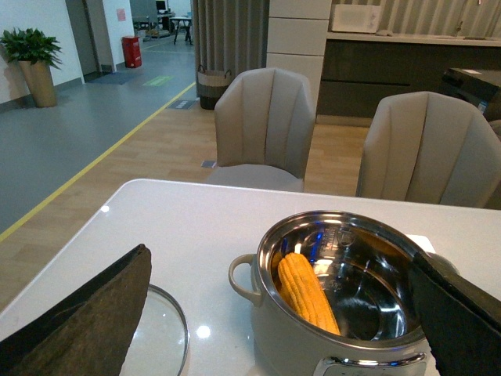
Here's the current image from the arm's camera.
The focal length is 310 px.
Operator: Which do the jaws come closer to, the corn at [307, 292] or the lid at [160, 338]?
Robot: the corn
Operator: how far the pot at [274, 345] from gripper fingers
In centimetres, please.
Robot: about 31.8 centimeters
